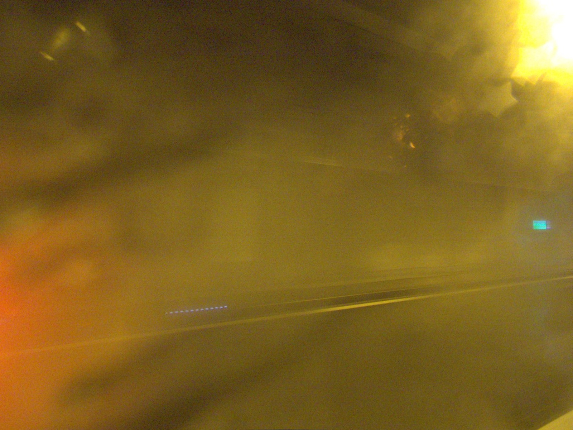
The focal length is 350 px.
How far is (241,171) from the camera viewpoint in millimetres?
6849

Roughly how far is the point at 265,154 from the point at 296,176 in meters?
0.84

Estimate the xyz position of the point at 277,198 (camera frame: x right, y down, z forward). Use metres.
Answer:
(-0.20, -0.33, 7.27)

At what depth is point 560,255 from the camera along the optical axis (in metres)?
12.9

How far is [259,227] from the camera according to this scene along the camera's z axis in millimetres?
7011

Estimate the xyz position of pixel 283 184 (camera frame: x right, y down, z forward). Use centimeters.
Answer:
(-6, -62, 731)

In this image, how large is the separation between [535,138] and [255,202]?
34.3 ft

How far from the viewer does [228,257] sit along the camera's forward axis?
6.63m

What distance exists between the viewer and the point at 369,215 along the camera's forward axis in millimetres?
8606

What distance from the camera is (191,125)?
6251mm

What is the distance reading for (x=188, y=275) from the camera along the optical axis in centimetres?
661

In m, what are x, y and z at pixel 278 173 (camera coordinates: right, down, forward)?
(-0.17, -0.82, 7.27)

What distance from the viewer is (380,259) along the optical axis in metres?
8.54

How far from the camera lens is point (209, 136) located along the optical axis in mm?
6440

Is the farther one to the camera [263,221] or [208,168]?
[263,221]

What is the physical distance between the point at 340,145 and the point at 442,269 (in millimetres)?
4504

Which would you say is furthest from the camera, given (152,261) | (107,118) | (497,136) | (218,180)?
(497,136)

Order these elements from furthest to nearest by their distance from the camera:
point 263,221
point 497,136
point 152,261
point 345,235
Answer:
point 497,136, point 345,235, point 263,221, point 152,261

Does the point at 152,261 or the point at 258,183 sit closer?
the point at 152,261

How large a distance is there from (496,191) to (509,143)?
5.03 ft

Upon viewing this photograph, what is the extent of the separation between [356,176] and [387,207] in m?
1.24

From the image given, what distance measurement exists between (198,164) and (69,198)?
2.11m
